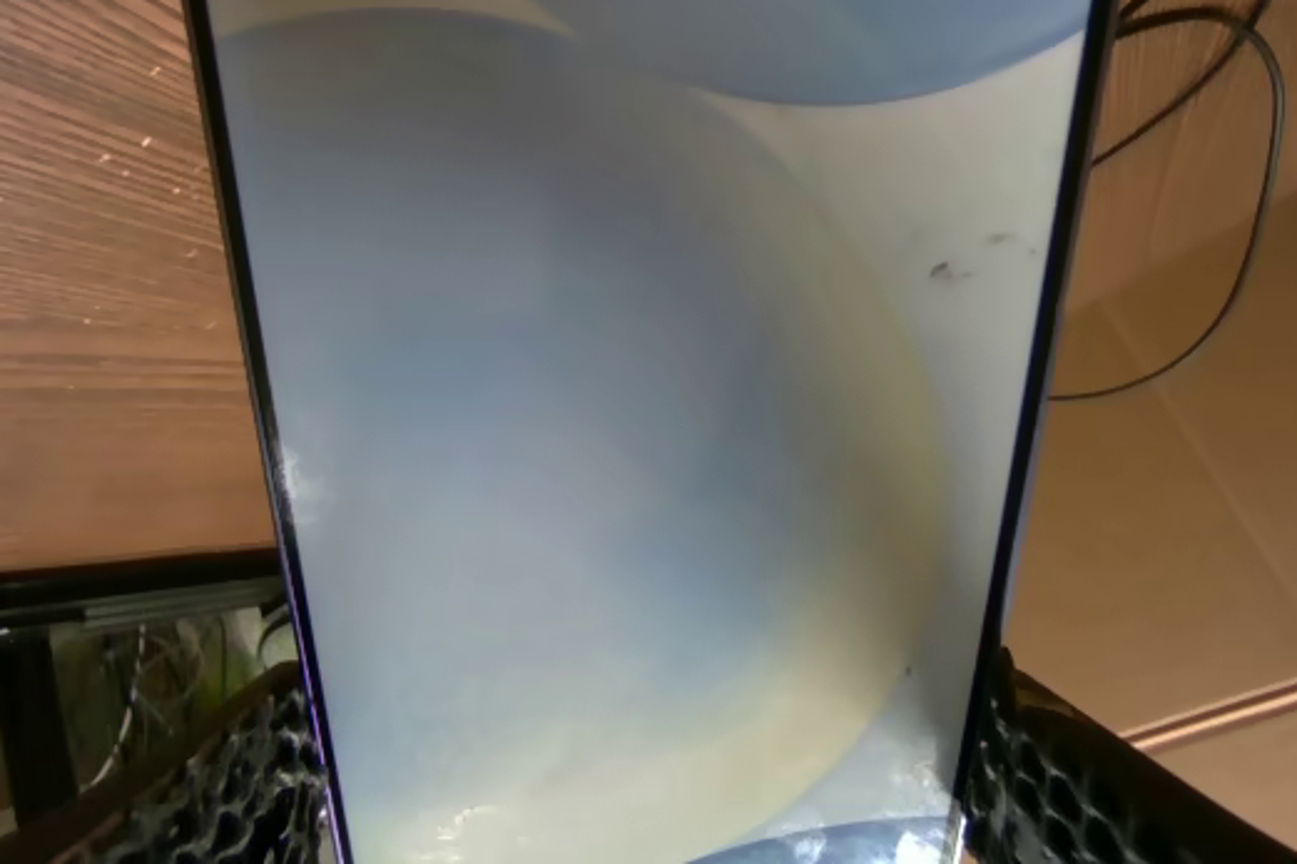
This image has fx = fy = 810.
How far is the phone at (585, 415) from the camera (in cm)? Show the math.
True size ~ 7.6 cm
Edge pixels: (260, 415), (1039, 415)
Apparent size = 1039 - 260 = 779 px
Depth = focal length * true size / apparent size = 810 * 7.6 / 779 = 7.9 cm
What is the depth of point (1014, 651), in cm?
91.4
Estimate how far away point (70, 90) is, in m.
0.178
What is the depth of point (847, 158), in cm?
7.1
